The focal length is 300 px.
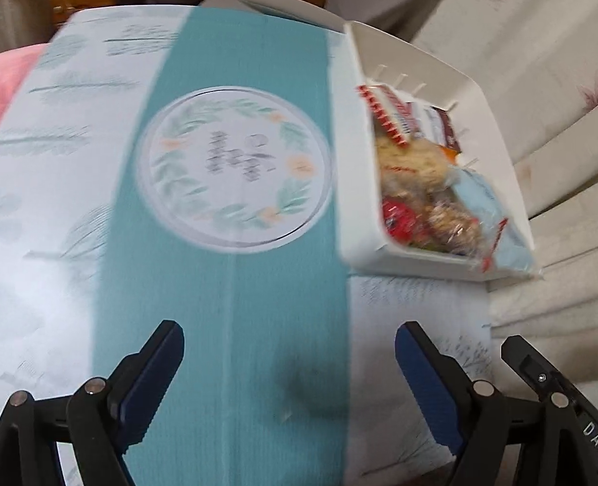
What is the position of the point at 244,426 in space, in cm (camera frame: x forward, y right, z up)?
(21.8, -4.5, -15.4)

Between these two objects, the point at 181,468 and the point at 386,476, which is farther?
the point at 386,476

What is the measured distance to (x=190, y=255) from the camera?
24.8 cm

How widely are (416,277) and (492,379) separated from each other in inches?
7.76

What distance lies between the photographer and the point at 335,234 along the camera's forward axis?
299 millimetres

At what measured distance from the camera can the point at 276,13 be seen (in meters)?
0.397

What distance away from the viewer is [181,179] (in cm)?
26.5

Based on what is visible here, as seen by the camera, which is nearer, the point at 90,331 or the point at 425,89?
the point at 90,331

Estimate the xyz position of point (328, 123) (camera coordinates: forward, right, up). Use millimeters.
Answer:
(346, 37, 145)

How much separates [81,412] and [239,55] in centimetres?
41.1

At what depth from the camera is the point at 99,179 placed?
238 millimetres

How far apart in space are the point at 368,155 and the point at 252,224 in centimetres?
12.1

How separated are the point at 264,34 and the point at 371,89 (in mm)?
232

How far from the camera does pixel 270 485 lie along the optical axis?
0.205 meters

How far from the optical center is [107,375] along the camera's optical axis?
7.62 inches

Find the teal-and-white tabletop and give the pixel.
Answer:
(234, 305)

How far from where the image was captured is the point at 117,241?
22.9 centimetres

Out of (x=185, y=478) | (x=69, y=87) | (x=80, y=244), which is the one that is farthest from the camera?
(x=69, y=87)
